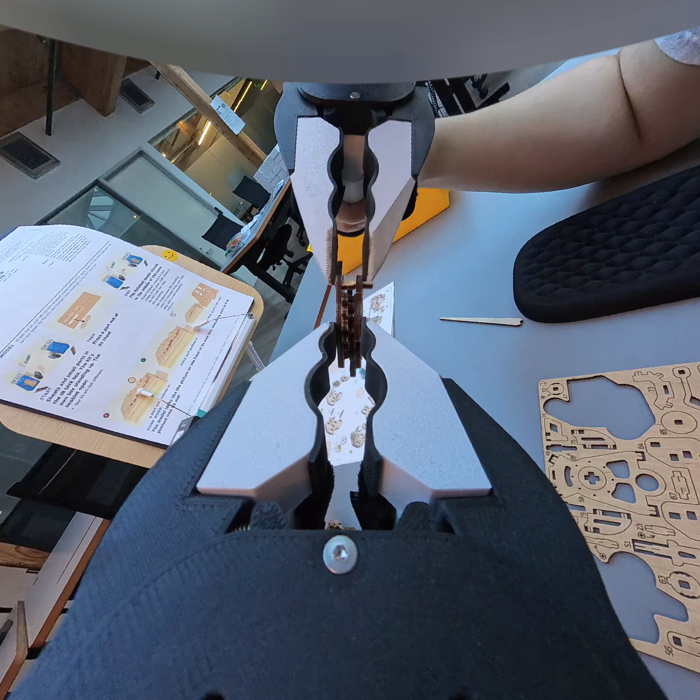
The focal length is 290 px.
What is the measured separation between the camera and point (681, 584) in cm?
15.7

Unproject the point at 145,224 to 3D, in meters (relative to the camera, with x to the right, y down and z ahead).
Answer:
(-2.981, -1.834, 4.277)

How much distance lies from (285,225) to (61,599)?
9.973ft

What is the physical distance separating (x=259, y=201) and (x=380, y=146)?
417.8 cm

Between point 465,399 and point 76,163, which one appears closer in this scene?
point 465,399

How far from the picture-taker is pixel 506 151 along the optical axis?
0.27m

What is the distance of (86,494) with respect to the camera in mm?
980

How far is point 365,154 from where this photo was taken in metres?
0.17

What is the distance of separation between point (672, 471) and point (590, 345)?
0.341 ft

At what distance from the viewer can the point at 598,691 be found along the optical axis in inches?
1.46

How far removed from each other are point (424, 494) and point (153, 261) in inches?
23.09

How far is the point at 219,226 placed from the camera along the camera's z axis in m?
3.02

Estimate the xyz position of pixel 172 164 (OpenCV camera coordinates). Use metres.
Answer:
(-2.826, -2.953, 4.679)

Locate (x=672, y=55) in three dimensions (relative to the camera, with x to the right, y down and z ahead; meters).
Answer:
(0.237, -0.216, 0.216)

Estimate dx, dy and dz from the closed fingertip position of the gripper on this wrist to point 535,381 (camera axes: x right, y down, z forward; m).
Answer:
(0.167, 0.043, 0.111)

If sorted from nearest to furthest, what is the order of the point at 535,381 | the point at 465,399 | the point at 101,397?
the point at 465,399 → the point at 535,381 → the point at 101,397

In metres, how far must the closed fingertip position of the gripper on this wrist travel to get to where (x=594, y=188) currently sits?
0.36

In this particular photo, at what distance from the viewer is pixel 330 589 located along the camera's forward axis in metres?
0.05

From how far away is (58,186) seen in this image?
11.659 ft

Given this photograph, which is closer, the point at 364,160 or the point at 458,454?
the point at 458,454

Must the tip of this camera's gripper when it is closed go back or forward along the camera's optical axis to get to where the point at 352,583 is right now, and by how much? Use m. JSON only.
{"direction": "back", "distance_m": 0.106}

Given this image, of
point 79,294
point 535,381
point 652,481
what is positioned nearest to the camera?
point 652,481

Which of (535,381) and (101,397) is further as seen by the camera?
(101,397)

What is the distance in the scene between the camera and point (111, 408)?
394 millimetres

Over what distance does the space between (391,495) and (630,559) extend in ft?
0.68

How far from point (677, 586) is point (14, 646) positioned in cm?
190.3

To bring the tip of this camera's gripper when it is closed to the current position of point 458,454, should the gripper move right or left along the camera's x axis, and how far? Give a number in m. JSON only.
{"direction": "right", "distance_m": 0.027}
